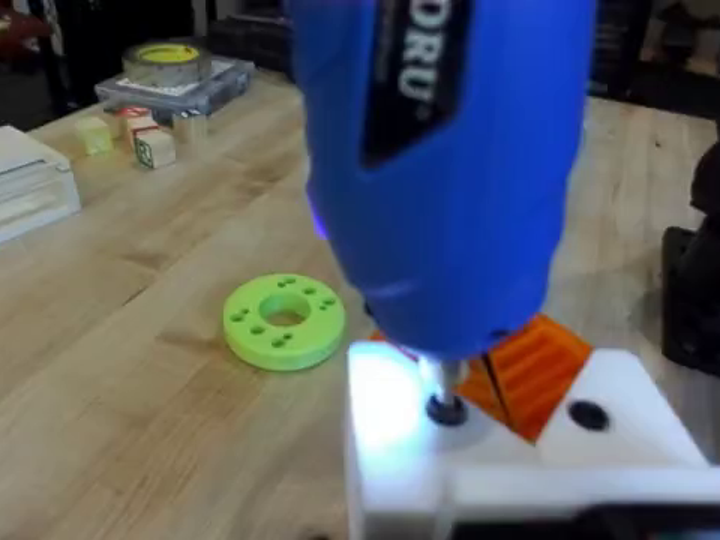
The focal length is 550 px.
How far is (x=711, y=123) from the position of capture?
83.5cm

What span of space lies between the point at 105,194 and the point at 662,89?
5.522 feet

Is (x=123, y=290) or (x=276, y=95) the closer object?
(x=123, y=290)

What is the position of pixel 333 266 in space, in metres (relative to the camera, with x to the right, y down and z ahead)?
(-0.023, -0.003, 0.474)

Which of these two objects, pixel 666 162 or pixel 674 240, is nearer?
pixel 674 240

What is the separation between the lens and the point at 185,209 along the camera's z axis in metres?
0.525

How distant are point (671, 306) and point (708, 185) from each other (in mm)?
102

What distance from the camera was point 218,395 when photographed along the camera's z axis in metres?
0.349

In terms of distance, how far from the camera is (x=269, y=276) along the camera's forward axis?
0.423m

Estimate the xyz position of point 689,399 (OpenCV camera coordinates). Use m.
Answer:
(0.225, 0.089, 0.388)

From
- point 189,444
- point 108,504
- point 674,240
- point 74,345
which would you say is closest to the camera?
point 108,504

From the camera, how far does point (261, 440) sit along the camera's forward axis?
1.070 ft

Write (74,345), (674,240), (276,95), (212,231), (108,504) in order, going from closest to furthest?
(108,504) → (74,345) → (212,231) → (674,240) → (276,95)

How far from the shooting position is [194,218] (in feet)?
1.687

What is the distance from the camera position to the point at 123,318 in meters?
0.396

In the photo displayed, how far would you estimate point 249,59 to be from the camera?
841mm

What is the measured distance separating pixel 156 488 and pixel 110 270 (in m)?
0.210

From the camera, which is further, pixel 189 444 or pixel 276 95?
pixel 276 95

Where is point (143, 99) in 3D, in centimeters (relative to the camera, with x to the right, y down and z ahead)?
(-26.9, -21.1, 66.3)

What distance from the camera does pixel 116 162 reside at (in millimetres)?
589

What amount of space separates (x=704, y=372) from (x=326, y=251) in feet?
0.999

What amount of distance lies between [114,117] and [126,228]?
268mm

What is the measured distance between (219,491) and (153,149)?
1.305 ft
